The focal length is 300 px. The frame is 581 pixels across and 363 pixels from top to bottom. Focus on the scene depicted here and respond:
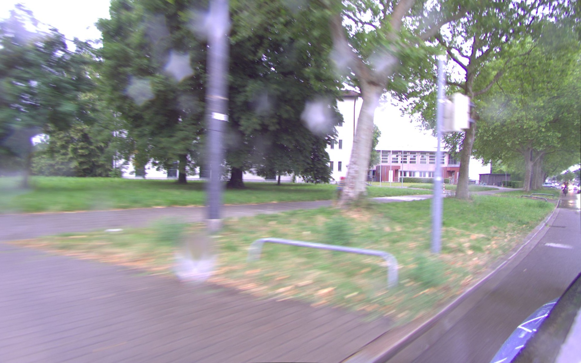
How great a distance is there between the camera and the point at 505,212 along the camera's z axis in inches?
437

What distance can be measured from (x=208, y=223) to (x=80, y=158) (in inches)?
1537

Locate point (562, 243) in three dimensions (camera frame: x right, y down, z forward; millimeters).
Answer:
(6682, 1518, 7263)

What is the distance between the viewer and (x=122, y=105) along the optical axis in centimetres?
1683

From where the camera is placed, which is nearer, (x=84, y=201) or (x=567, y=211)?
(x=84, y=201)

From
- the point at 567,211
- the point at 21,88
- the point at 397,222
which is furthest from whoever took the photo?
the point at 567,211

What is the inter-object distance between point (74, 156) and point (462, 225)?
42.3 metres

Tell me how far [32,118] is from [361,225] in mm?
11506

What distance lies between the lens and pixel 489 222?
29.8ft

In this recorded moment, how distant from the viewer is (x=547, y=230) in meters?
9.16

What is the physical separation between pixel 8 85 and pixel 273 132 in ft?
31.6

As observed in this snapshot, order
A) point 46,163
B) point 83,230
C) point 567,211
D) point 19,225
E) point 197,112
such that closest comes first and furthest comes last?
point 83,230, point 19,225, point 197,112, point 567,211, point 46,163

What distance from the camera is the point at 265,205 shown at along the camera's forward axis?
411 inches

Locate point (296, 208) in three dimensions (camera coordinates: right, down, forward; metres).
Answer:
(0.31, 0.93, 9.42)

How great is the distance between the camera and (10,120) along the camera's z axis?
9.73m

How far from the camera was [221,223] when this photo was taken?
20.3ft

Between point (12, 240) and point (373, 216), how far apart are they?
7.58 metres

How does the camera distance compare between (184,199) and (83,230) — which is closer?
(83,230)

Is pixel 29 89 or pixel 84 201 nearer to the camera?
pixel 84 201

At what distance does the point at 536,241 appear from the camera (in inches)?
298

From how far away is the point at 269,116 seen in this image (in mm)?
13123

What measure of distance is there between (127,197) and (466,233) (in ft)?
30.4

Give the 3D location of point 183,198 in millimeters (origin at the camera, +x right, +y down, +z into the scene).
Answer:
(-3352, 647, 9778)
